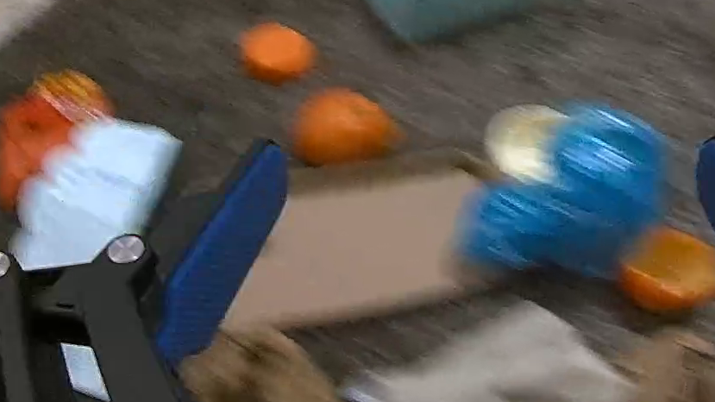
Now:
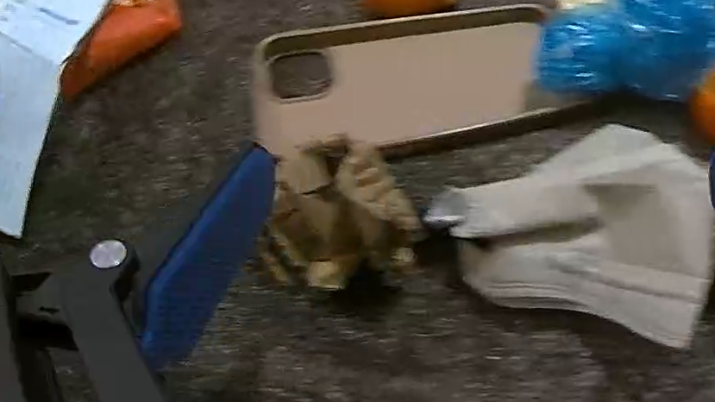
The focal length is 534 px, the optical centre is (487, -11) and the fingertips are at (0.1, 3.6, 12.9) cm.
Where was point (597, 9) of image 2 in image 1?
[527, 187]
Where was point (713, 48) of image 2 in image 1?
[648, 220]
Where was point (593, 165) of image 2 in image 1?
[507, 367]
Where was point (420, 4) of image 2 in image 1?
[352, 152]
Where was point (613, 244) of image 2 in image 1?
out of view
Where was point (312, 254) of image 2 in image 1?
out of view
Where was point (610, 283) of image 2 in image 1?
out of view
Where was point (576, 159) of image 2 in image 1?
[492, 354]
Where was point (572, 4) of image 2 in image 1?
[507, 163]
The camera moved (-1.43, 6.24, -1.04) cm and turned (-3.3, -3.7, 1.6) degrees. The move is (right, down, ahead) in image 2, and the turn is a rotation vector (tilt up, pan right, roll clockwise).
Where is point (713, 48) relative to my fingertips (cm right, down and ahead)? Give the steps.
Match in image 1: (648, 220)
Lens distortion: too large to triangulate
Depth ~ 21.4 cm
Right of the camera ~ 9.7 cm
Down from the camera ~ 2.5 cm
From the fingertips = (right, down, depth) - fingertips = (9.7, 2.5, 21.4) - (0.1, 3.6, 12.9) = (9.6, -1.1, 8.5) cm
Is that point where the fingertips would close? no
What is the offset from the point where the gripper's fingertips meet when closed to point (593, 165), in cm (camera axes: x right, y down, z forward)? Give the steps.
Match in image 1: (507, 367)
Lens distortion: too large to triangulate
Depth ~ 16.3 cm
Right of the camera ~ 3.4 cm
Down from the camera ~ 5.7 cm
From the fingertips = (right, down, depth) - fingertips = (3.4, 5.7, 16.3) - (0.1, 3.6, 12.9) = (3.3, 2.1, 3.4) cm
Is that point where the fingertips would close? no
